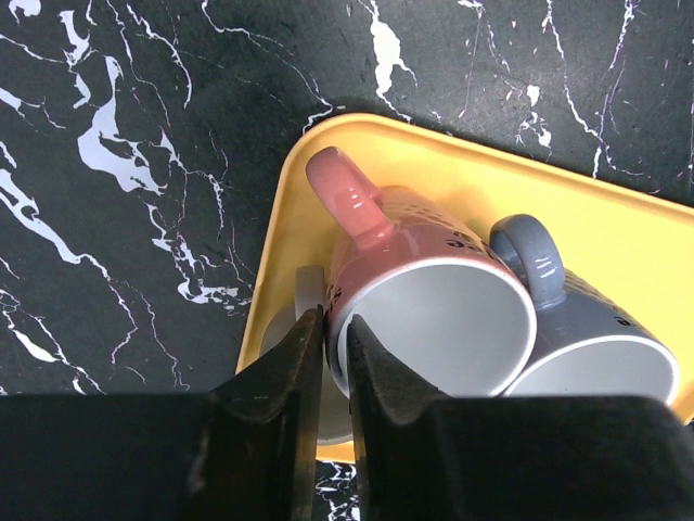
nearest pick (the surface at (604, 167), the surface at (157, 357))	the surface at (604, 167)
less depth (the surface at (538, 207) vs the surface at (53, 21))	the surface at (53, 21)
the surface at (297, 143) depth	17.5 cm
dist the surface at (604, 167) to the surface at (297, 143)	15.0 cm
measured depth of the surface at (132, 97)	17.5 cm
